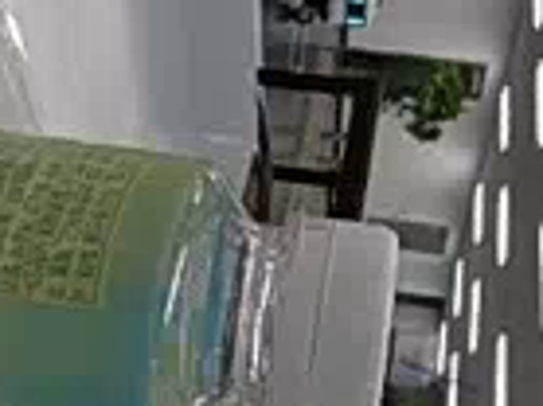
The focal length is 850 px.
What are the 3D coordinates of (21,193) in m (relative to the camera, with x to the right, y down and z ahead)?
(-0.040, -0.002, 0.136)

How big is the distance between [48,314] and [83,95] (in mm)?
361

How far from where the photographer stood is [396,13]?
8027mm

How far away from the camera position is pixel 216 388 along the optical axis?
142 mm

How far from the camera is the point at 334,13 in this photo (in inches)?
270.47

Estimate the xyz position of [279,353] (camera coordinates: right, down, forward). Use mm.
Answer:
(1, 24, 138)

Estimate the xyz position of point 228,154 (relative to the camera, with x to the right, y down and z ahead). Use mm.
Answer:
(-28, -33, 564)

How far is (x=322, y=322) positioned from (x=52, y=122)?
1.088 feet

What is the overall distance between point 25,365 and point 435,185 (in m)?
8.20

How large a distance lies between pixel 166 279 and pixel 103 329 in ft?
0.04

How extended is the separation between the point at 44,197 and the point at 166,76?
427 millimetres

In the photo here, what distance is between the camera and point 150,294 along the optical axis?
5.07 inches

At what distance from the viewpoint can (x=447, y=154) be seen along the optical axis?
810.0cm

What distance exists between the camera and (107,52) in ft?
1.65

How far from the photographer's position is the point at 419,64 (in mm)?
8015

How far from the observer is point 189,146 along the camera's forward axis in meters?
0.57

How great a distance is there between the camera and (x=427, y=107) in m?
8.01
